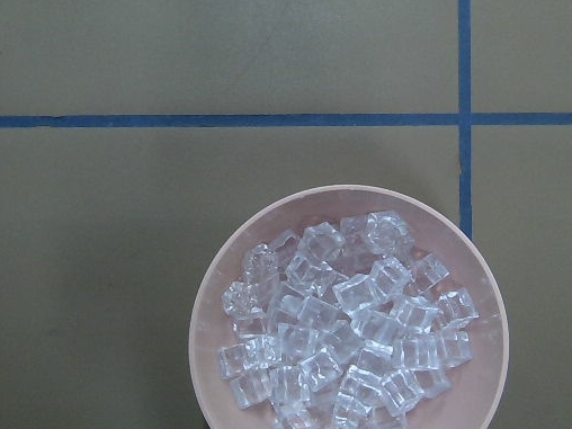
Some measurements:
Give the depth of the spot at (380, 103) relative to the camera. Answer in mm. No need to be exact. Just the number. Answer: 430
Next, the distance between the spot at (511, 139) and the spot at (9, 213). Answer in mm. No need to be exact. Just the number. Answer: 416
What is the distance between the camera and the spot at (511, 139) in mm? No need to be exact. Just the number. Answer: 429
Where along the depth axis is the spot at (9, 213), counting from the camera in mm? No need to be exact. Just the number. Answer: 426
distance camera the spot at (389, 357)
Answer in mm. No need to be exact. Just the number. Answer: 367
